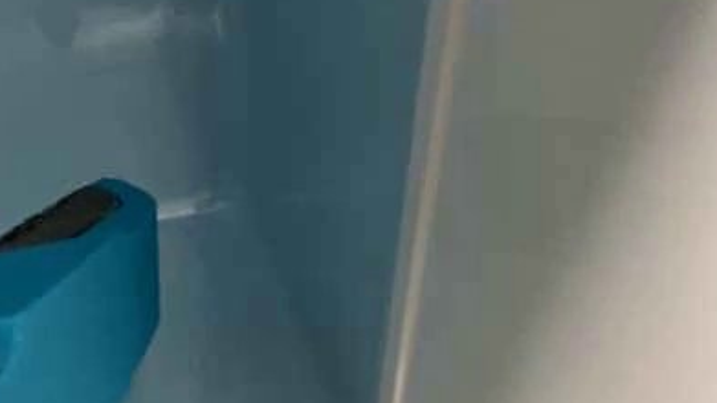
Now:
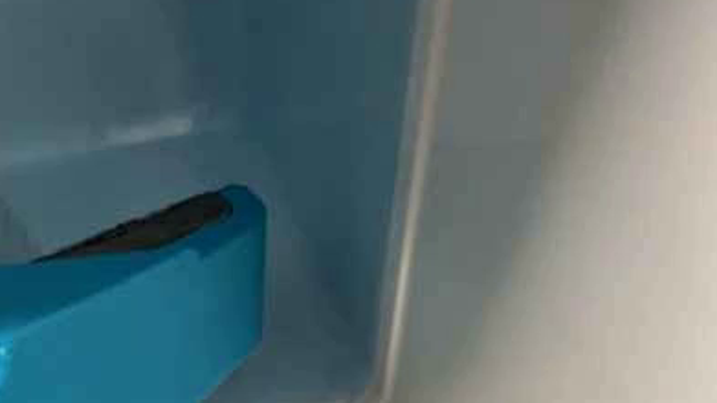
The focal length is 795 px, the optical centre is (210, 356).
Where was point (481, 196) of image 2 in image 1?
[470, 331]
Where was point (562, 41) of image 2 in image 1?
[541, 218]
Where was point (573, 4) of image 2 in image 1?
[550, 190]
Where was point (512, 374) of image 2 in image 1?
out of view
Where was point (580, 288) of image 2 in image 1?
out of view
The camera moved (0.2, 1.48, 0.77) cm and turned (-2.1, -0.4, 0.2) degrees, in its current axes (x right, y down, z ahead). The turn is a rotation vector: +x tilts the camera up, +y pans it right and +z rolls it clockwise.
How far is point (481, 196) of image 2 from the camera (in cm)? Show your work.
In image 1: (470, 331)
Lens distortion: small
Corrected for the turn = (470, 331) rotated by (2.1, 0.4, -0.2) degrees = (477, 301)
Parallax in y = 301 - 196 = 105 px
Pixels from centre = 301 - 356 = -55 px
Depth = (focal length * move down - pixels from centre * move ahead) / parallax = (795 * 1.48 - (-55) * 0.77) / 105 = (1176.6 - (-42.35)) / 105 = 1218.95 / 105 = 11.6 cm
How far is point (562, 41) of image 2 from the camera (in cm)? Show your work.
In image 1: (541, 218)
Lens distortion: small
Corrected for the turn = (541, 218) rotated by (2.1, 0.4, -0.2) degrees = (549, 186)
Parallax in y = 186 - 41 = 145 px
Pixels from centre = 186 - 356 = -170 px
Depth = (focal length * move down - pixels from centre * move ahead) / parallax = (795 * 1.48 - (-170) * 0.77) / 145 = (1176.6 - (-130.9)) / 145 = 1307.5 / 145 = 9.0 cm
